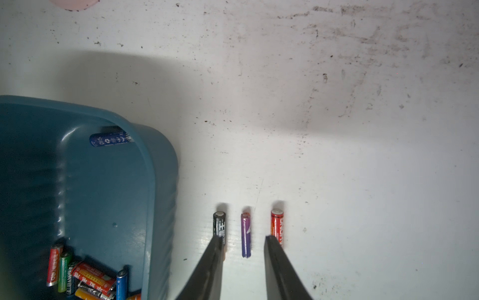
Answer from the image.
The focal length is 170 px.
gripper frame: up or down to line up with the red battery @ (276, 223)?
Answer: down
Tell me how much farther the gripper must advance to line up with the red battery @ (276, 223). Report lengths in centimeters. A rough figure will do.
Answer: ~6 cm
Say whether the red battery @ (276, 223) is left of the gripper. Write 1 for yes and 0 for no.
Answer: 0
